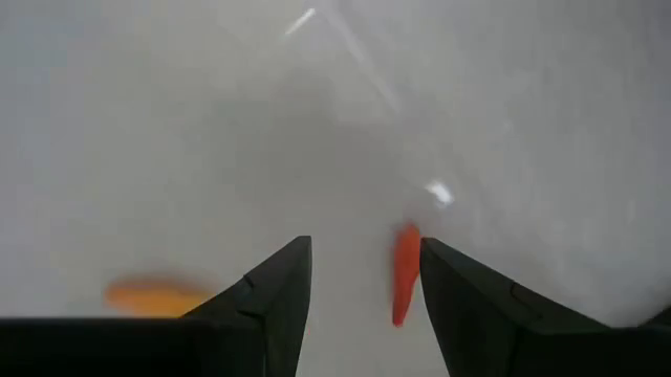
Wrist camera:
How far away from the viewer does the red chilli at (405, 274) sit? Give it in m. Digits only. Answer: 0.209
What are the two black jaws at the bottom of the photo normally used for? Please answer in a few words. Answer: Grasping and holding objects
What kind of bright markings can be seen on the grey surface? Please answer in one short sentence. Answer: The grey surface shows small, bright white streaks that look like reflected light.
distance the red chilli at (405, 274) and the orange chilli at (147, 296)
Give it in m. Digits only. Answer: 0.151
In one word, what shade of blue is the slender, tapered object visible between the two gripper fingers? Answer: Red
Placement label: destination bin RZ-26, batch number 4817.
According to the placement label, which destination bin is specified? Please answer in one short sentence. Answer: The specified destination bin is RZ-26.
